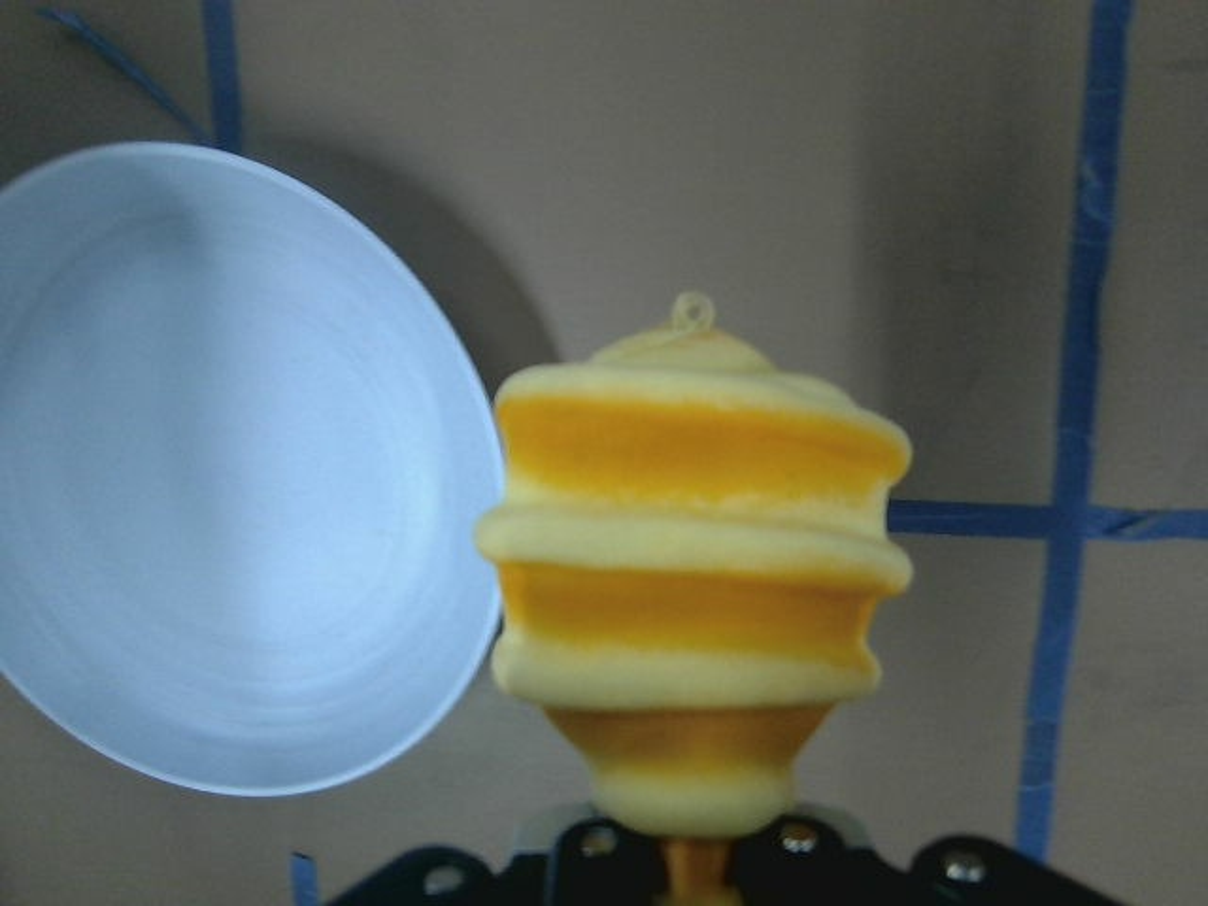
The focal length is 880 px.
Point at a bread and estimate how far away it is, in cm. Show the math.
Position in the image: (697, 569)
Edge pixels: (564, 735), (791, 374)
Apparent size = √((791 - 564)² + (735 - 374)²) = 426 px
Physical size ≈ 5.8 cm
Depth = focal length × physical size / apparent size = 880 × 5.8 / 426 = 12.0 cm
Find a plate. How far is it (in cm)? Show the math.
Position in the image: (210, 472)
Edge pixels: (251, 161), (251, 795)
Apparent size = 795 - 161 = 634 px
Physical size ≈ 20.2 cm
Depth = focal length × physical size / apparent size = 880 × 20.2 / 634 = 28.0 cm
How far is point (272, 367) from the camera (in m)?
0.272
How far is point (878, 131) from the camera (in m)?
0.229
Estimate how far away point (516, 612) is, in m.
0.118
